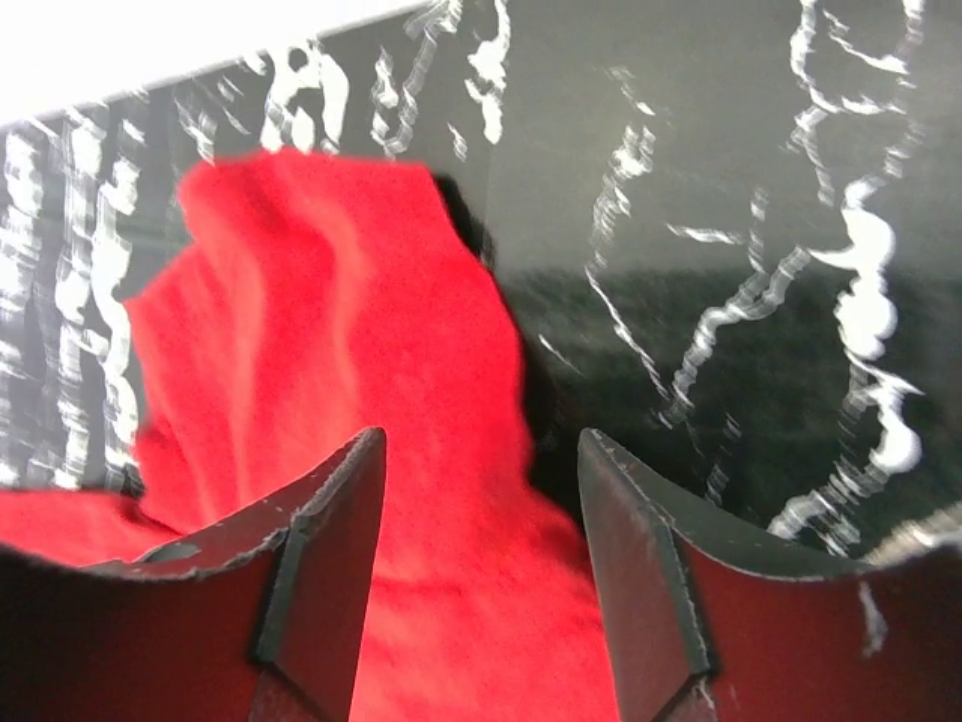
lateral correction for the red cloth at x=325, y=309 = Left.
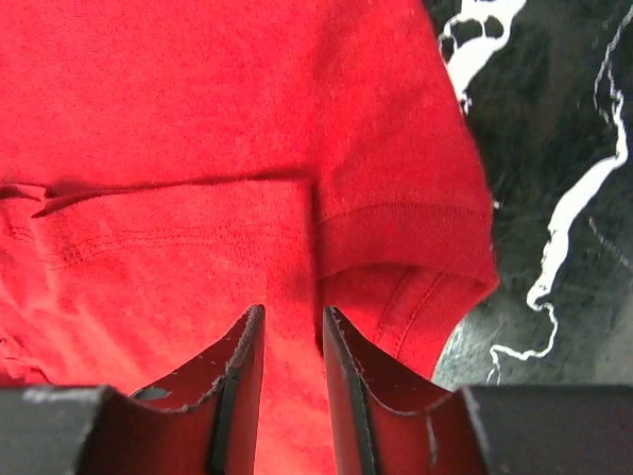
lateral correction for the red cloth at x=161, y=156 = Left.
